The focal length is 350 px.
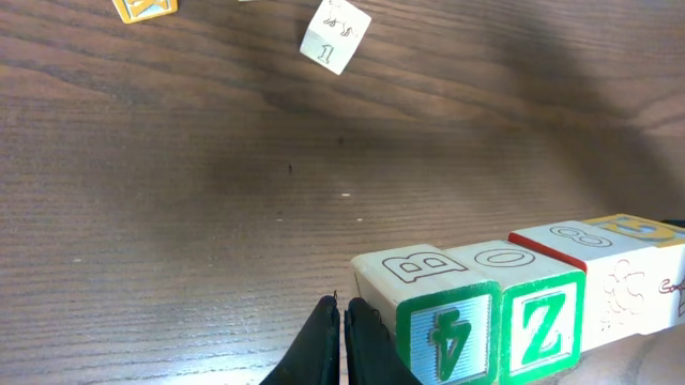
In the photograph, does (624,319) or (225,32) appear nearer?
(624,319)

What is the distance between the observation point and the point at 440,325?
0.08 m

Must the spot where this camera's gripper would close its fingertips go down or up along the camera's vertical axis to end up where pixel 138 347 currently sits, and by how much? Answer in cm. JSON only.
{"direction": "down", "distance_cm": 4.4}

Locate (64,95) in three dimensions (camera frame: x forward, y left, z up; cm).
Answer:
(17.7, 14.5, 5.0)

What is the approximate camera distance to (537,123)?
0.28 m

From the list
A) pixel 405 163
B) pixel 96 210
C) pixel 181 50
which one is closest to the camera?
pixel 96 210

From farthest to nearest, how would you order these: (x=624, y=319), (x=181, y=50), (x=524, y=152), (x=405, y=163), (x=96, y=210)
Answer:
(x=524, y=152) → (x=405, y=163) → (x=181, y=50) → (x=96, y=210) → (x=624, y=319)

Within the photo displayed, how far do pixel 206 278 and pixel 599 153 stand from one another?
33.1cm

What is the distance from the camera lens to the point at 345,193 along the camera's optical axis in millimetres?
220

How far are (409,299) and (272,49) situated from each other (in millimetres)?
190

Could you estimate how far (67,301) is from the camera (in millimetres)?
166

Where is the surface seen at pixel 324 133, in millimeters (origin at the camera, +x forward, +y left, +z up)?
(221, 13, 38)

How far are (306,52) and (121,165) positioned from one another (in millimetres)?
126

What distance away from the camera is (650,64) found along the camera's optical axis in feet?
1.13

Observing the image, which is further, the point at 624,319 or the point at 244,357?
the point at 244,357

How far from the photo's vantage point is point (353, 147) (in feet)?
0.74

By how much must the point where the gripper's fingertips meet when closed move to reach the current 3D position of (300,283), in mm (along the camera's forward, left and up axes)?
(108, 25, -19)

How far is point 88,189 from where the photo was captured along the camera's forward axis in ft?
0.57

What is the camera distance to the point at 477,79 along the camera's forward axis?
269 millimetres

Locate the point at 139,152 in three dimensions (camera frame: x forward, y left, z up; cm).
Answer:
(18.5, 11.0, 2.2)

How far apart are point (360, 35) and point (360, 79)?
0.03 metres

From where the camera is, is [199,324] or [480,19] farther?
[480,19]

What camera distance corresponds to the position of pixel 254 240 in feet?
0.65

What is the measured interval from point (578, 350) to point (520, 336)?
0.02m

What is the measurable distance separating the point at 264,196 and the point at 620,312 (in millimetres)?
167

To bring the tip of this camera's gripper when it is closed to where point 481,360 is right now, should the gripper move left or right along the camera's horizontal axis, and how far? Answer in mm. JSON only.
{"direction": "right", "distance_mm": 35}

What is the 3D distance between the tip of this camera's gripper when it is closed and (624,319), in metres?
0.09
